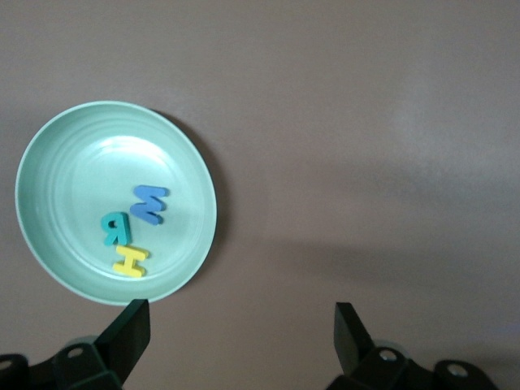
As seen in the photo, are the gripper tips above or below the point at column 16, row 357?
Above
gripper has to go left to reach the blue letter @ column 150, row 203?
Yes
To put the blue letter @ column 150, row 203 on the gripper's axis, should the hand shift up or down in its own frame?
up
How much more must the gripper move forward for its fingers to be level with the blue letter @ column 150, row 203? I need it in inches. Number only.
6.1
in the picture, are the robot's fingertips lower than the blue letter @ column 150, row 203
Yes
